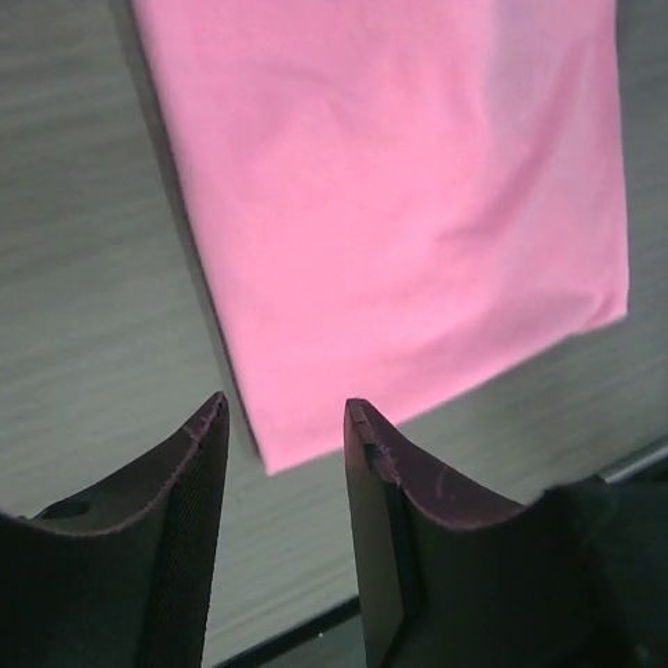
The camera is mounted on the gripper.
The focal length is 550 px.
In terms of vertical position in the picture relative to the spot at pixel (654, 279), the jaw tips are further down.
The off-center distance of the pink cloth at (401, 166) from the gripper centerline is 52mm to the right.
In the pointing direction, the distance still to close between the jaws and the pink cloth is 145mm.
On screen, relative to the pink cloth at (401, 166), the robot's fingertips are lower.
